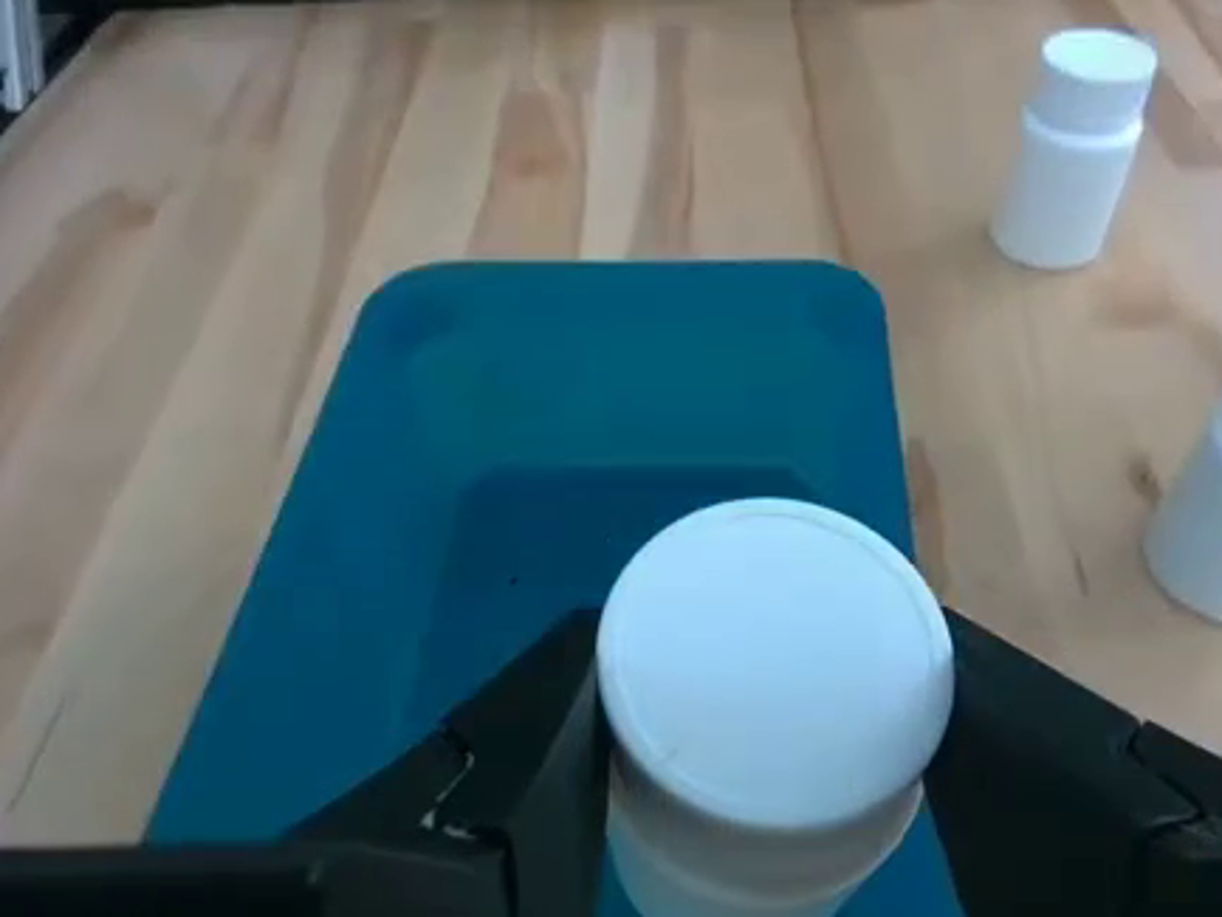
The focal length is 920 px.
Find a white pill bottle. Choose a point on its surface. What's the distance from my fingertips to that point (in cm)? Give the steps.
Where the fingertips would meet: at (781, 660), depth ~ 10.9 cm
White pill bottle: at (774, 703), depth ~ 8.6 cm
Forward = object depth - fingertip depth = 8.6 - 10.9 = -2.3 cm
Right of the fingertips ~ -0.3 cm
Down from the fingertips ~ 0.0 cm
Total distance = sqrt(forward**2 + right**2 + down**2) = sqrt((-2.3)**2 + (-0.3)**2 + 0.0**2) = 2.3 cm
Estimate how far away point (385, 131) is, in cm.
40.9
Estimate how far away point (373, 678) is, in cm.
21.4
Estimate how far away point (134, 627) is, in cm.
24.5
